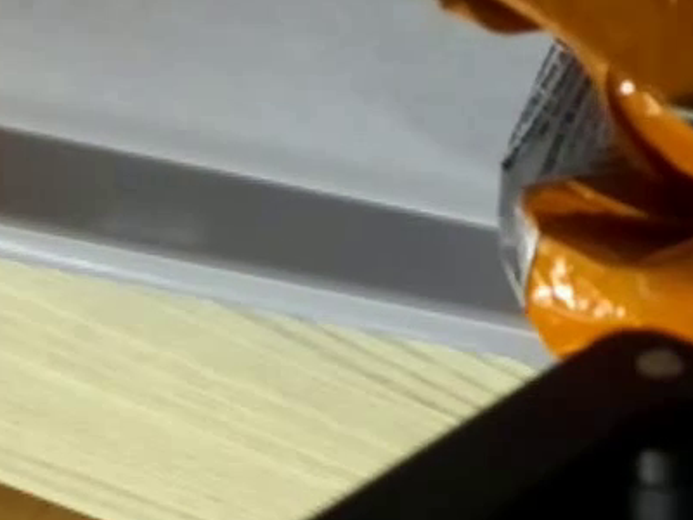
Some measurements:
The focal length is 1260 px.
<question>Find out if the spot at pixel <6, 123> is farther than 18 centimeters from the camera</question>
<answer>yes</answer>
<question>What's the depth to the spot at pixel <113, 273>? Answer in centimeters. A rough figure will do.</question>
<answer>~26 centimeters</answer>
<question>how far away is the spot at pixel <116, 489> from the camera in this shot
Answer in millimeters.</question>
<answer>~350 millimeters</answer>
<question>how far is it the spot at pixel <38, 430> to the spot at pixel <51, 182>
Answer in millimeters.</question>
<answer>~97 millimeters</answer>
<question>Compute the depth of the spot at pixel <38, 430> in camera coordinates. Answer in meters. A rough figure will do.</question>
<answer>~0.34 meters</answer>
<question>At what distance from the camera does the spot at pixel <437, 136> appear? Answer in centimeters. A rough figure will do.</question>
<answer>~24 centimeters</answer>
